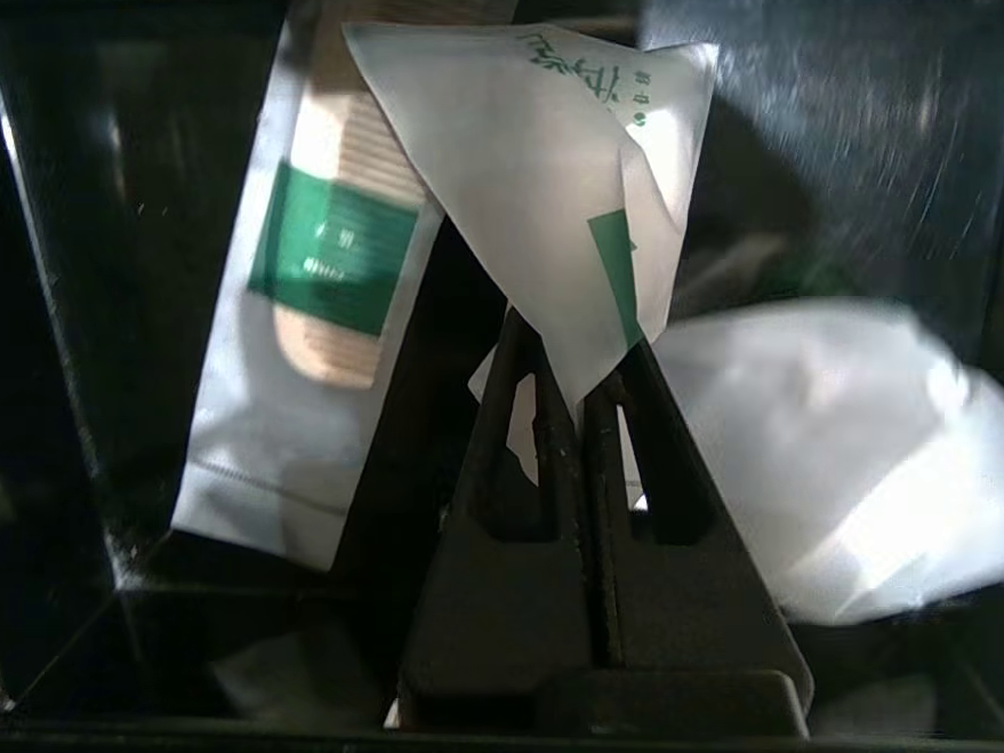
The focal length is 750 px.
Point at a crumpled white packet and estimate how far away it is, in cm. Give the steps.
Location: (872, 457)
Edge pixels: (811, 300), (953, 595)
Size in pixels = √((953 − 811)² + (595 − 300)²) = 327 px
True size ≈ 5.5 cm
Depth = focal length × true size ÷ size in pixels = 750 × 5.5 ÷ 327 = 12.6 cm
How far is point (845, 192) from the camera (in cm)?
13.6
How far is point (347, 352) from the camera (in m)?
0.155
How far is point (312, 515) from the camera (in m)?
0.173
